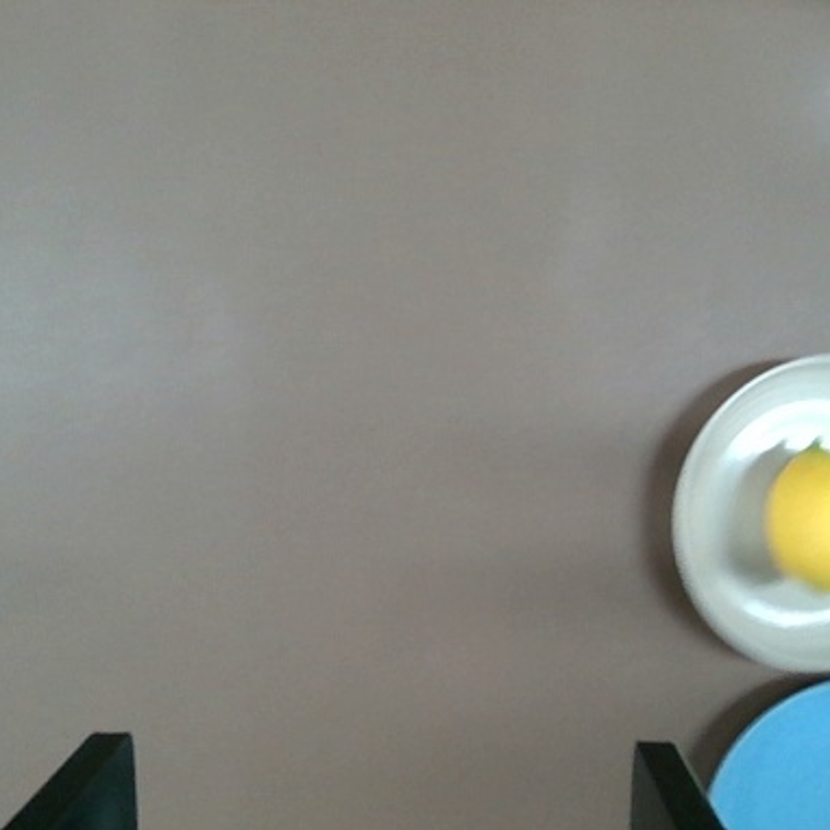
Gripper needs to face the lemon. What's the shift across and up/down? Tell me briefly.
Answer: Move 0.235 meters right and 0.007 meters up.
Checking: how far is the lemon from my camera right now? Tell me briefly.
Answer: Somewhere near 0.489 meters.
